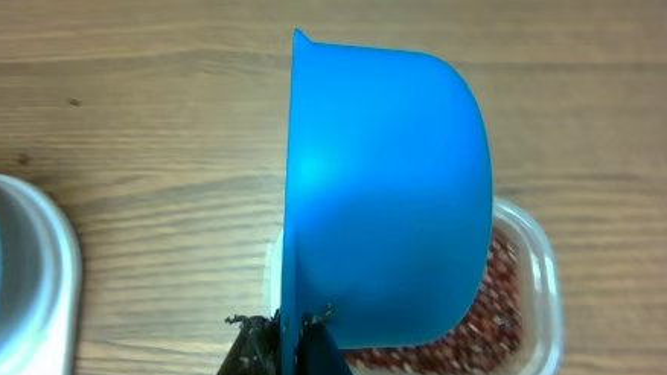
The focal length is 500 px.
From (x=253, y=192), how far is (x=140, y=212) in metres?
0.09

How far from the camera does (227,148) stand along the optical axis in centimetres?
36.6

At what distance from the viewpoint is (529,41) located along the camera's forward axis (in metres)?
0.38

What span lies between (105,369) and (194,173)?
0.495ft

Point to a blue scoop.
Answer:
(386, 195)

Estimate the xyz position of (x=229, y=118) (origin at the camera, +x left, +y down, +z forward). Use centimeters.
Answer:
(8.0, -5.3, 36.9)

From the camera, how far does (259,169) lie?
1.192ft

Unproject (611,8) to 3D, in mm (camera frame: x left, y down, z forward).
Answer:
(-211, -137, 383)

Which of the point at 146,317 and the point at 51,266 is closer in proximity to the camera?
the point at 51,266

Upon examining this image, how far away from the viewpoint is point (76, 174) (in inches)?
14.25

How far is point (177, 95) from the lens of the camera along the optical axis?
0.37 m

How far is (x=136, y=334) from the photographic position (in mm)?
345

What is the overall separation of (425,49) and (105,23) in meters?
0.26

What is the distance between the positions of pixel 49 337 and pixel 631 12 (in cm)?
48.1

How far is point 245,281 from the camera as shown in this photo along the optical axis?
351mm

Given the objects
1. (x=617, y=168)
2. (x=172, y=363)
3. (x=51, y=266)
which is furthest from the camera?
(x=617, y=168)

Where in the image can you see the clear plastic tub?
(538,333)

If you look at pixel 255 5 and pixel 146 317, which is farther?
pixel 255 5

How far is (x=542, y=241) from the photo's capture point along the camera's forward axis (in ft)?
0.93
